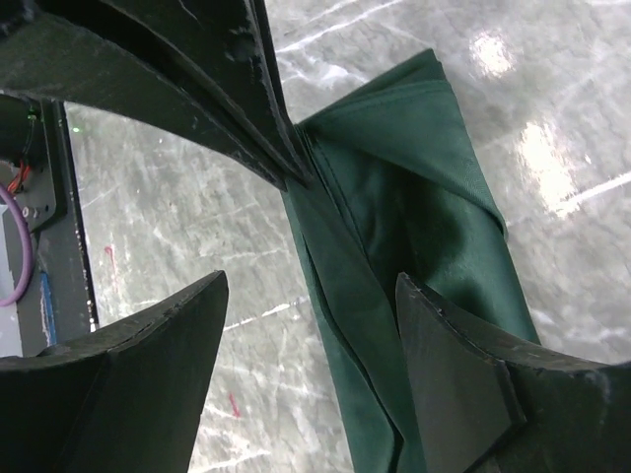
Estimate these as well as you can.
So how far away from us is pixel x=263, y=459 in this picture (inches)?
8.9 in
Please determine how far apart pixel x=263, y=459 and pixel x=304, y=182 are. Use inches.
6.8 in
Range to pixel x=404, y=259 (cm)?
18.1 cm
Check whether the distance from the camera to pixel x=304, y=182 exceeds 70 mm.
Yes
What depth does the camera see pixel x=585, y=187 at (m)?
0.155 m
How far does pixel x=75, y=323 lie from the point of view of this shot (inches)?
13.2 in
